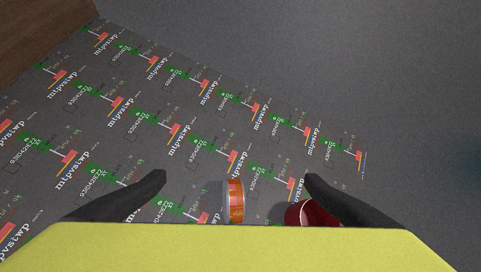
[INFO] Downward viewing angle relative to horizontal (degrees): 65°
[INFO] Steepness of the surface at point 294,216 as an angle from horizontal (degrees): 89°
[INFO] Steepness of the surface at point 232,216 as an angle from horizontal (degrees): 45°
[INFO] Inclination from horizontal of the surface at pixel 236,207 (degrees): 22°
